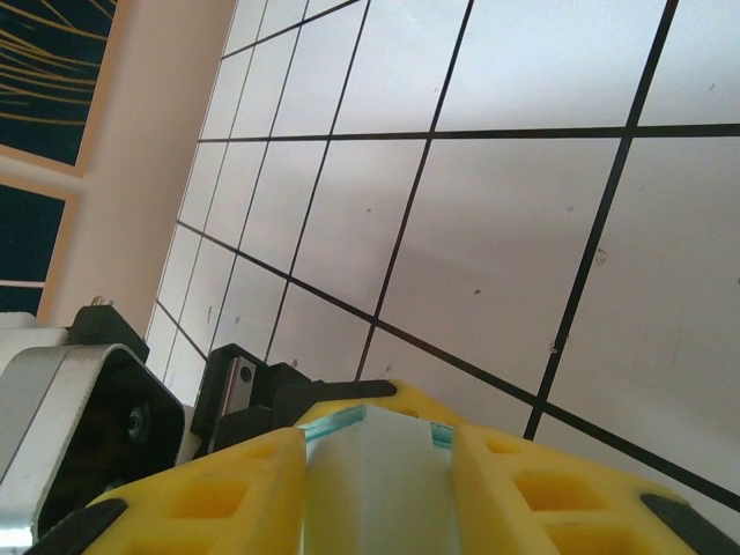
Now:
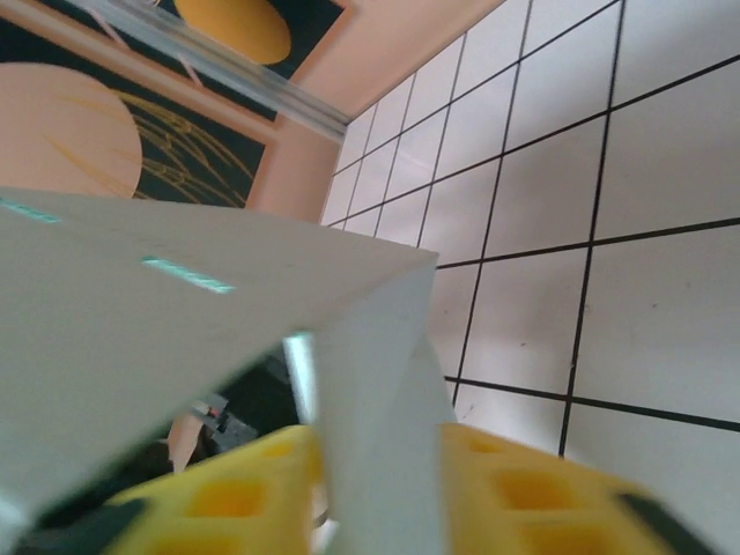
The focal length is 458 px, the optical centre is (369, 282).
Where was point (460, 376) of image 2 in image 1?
[378, 315]
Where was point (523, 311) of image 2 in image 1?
[485, 236]
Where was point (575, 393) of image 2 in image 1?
[552, 399]
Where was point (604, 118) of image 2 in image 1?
out of view
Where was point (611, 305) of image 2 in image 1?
[647, 260]
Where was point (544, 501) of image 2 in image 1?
on the gripper
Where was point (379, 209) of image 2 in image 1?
[295, 32]
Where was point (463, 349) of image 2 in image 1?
[387, 273]
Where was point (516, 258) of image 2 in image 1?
[486, 140]
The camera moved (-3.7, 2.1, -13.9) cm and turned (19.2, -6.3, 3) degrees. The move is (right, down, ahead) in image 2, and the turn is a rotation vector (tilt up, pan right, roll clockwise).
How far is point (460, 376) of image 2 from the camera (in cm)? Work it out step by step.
In image 1: (378, 315)
Lens distortion: small
Without the rotation = (378, 315) rotated by (-19.2, 6.3, -3) degrees = (438, 479)
Parallax in y = 479 − 376 = 103 px
Pixels from centre = 479 − 282 = 197 px
Depth = (focal length × move down − pixels from centre × move ahead) ÷ parallax = (458 × 2.1 − 197 × (-13.9)) ÷ 103 = (961.8 − (-2738.3)) ÷ 103 = 3700.1 ÷ 103 = 35.9 cm
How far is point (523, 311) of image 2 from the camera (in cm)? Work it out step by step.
In image 1: (485, 236)
Lens distortion: small
Without the rotation = (485, 236) rotated by (-19.2, 6.3, -3) degrees = (545, 385)
Parallax in y = 385 − 311 = 74 px
Pixels from centre = 385 − 282 = 103 px
Depth = (focal length × move down − pixels from centre × move ahead) ÷ parallax = (458 × 2.1 − 103 × (-13.9)) ÷ 74 = (961.8 − (-1431.7)) ÷ 74 = 2393.5 ÷ 74 = 32.3 cm
